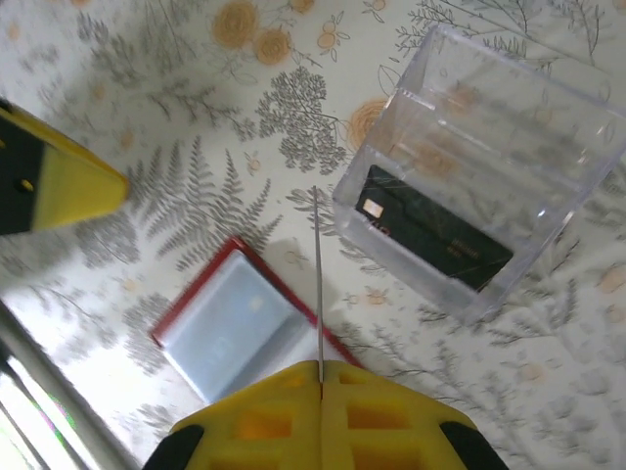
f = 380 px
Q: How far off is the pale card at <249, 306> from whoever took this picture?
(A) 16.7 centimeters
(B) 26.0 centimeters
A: (B)
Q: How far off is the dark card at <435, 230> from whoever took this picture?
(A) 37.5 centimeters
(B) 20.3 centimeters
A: (B)
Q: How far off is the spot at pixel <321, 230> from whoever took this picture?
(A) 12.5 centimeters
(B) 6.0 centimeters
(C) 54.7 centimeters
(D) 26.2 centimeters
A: (D)
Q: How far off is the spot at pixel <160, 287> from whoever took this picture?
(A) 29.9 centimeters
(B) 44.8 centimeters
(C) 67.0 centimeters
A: (A)
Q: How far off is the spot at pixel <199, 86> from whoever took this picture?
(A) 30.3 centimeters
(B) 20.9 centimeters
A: (A)
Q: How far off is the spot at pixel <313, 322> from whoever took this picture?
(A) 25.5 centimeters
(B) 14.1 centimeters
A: (A)
